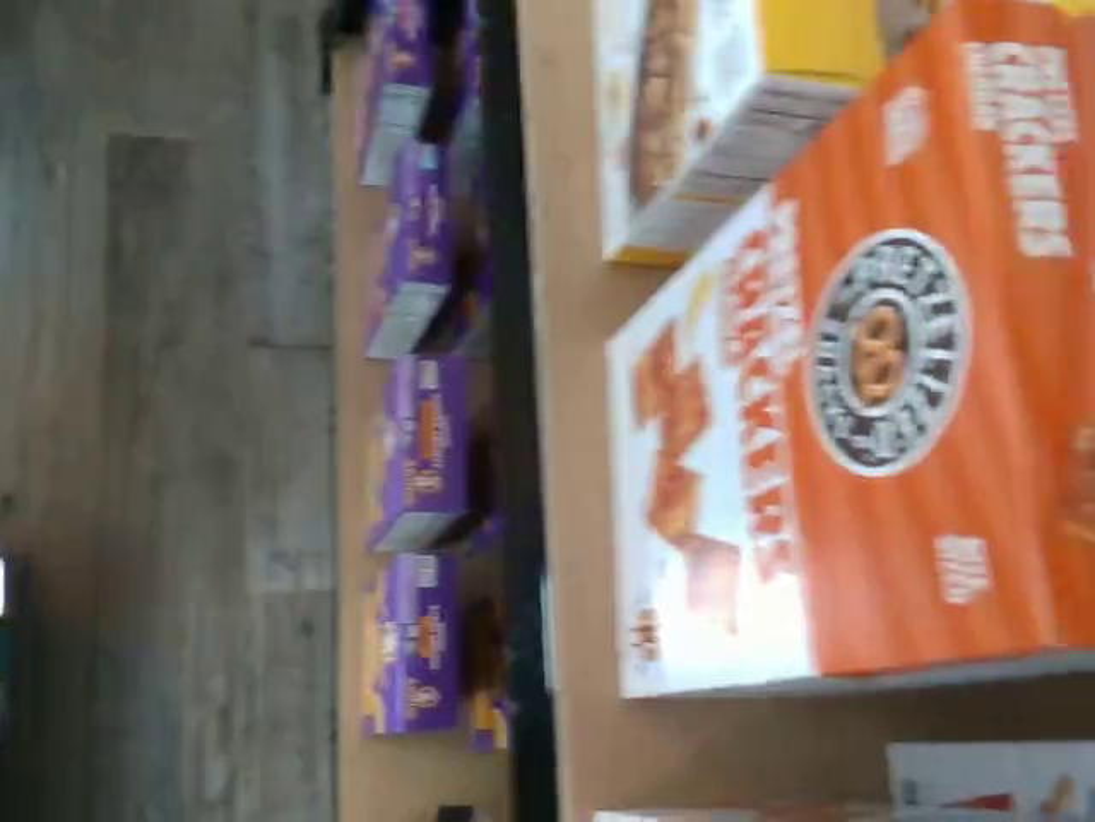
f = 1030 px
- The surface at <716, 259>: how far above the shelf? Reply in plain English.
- Its height is 3.8 inches.
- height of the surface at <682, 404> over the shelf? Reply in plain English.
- It's 2.7 inches up.
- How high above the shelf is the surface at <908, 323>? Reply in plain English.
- It's 7.2 inches up.
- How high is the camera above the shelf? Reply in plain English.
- It's 14.3 inches up.
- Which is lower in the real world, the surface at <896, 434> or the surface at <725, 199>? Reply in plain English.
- The surface at <725, 199> is lower.
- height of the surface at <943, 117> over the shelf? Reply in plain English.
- It's 7.9 inches up.
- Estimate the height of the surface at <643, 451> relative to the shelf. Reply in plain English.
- It's 1.4 inches up.
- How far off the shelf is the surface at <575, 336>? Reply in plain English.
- Its height is 0.0 inches.
